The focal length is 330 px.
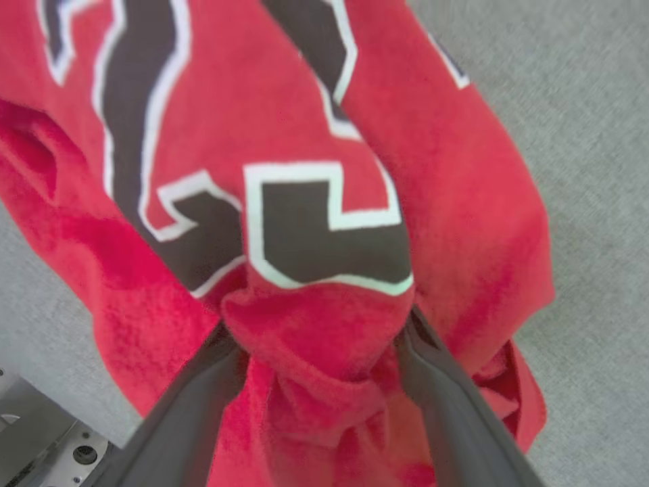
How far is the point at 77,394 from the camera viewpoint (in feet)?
0.44

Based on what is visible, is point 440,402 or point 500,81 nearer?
point 440,402

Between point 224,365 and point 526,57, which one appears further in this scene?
point 526,57

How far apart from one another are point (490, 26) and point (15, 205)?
17.6 cm

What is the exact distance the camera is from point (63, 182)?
4.15 inches

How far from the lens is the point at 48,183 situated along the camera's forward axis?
4.13 inches

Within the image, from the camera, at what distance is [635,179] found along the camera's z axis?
0.418ft

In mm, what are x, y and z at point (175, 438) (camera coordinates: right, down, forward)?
(-28, 36, 60)

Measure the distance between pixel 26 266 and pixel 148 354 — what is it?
57 millimetres

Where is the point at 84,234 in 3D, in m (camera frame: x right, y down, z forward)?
(-0.083, -0.003, 0.112)

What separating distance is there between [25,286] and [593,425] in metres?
0.24

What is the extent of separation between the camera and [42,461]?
329 millimetres

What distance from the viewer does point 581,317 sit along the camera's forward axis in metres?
0.13

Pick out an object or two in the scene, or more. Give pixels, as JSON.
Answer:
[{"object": "garment", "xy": [293, 134]}]

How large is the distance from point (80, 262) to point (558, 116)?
17.9cm

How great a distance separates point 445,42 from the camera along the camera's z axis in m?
0.11

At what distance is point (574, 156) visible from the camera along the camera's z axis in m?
0.12
